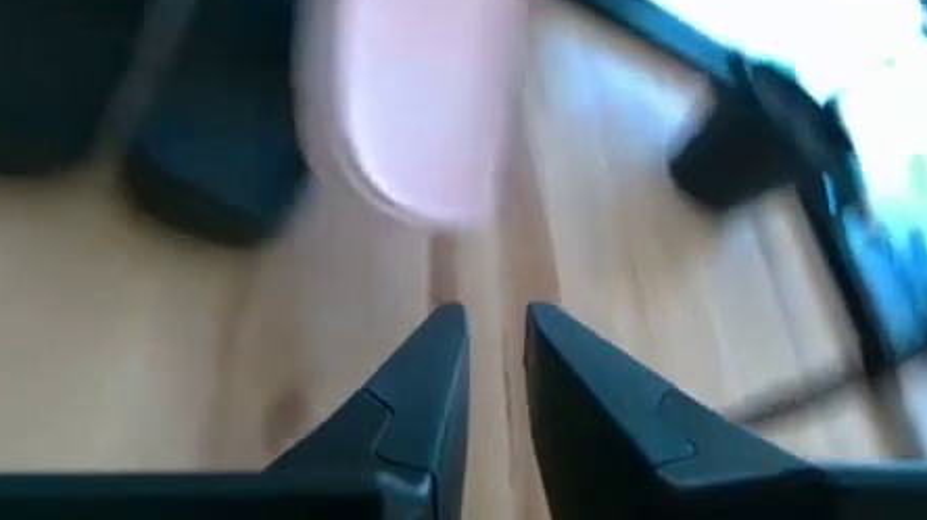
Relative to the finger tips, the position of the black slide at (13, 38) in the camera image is higher.
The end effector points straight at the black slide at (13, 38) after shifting 185 mm to the left and 27 mm up.
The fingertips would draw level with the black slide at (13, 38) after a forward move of 190 mm.
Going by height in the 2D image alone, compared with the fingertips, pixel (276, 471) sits lower.
